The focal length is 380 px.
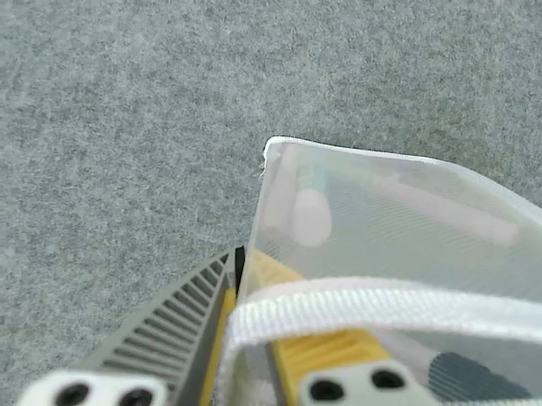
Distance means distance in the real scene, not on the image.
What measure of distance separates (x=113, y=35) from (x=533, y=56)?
12.49 inches

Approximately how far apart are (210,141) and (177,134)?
0.85 inches

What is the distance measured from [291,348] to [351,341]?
14 millimetres

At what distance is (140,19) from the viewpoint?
0.801ft

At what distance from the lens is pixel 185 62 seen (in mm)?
251

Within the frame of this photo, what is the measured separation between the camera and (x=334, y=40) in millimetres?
271

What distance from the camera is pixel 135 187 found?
0.810 ft

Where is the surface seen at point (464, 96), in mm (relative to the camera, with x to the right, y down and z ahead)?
(154, -78, 295)

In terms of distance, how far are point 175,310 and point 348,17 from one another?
0.249 metres

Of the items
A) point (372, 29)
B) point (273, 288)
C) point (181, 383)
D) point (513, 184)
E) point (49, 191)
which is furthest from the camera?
point (513, 184)

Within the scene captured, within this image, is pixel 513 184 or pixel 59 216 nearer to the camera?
pixel 59 216

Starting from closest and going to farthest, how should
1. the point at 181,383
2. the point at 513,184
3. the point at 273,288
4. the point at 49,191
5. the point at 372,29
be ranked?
the point at 181,383 → the point at 273,288 → the point at 49,191 → the point at 372,29 → the point at 513,184

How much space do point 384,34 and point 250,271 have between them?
232 mm

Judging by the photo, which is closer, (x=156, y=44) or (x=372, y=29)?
(x=156, y=44)

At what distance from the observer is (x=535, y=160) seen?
310 millimetres

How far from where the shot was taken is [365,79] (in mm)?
277

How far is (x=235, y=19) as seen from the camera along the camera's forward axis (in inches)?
10.10

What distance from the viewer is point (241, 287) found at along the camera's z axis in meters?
0.116

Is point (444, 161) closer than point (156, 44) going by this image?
No

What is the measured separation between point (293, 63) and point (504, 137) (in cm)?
17.8

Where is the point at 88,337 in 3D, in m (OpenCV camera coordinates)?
(-0.109, 0.087, 0.244)

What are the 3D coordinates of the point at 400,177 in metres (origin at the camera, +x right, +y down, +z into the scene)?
(0.099, -0.015, 0.277)

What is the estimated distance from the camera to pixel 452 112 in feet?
0.963
